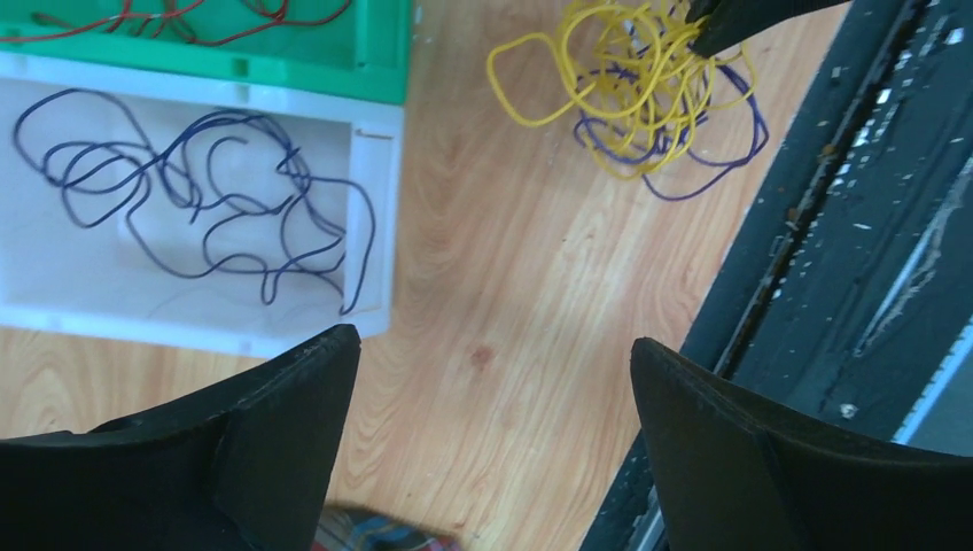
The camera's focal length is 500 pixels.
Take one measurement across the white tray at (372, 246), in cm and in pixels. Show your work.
Real size: about 12.0 cm
Edges: (174, 346), (207, 79)
Size in the image = sqrt((207 - 174)^2 + (346 - 79)^2) = 269 px
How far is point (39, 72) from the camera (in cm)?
19.6
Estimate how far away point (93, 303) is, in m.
0.23
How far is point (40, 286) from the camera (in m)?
0.23
